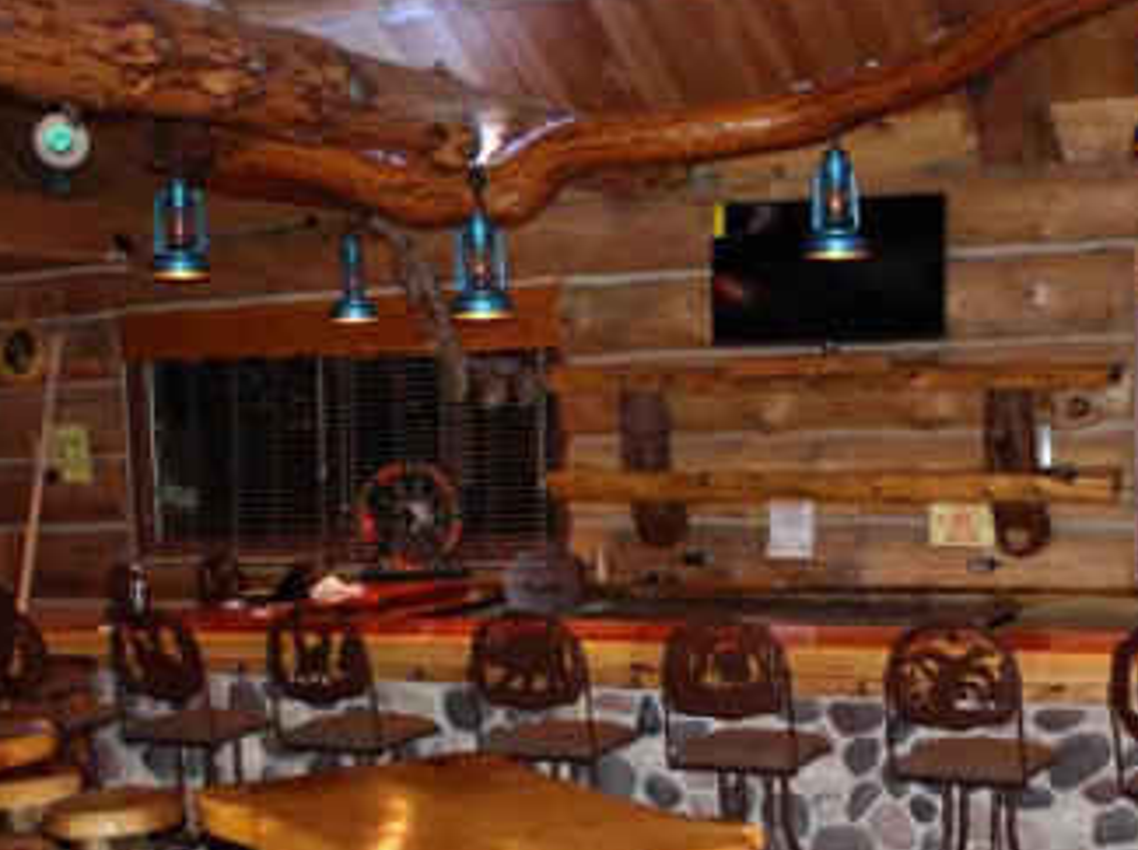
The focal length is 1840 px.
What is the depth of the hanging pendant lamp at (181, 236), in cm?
529.3
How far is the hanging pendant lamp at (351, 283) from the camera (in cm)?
640.6
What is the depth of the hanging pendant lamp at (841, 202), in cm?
532.0
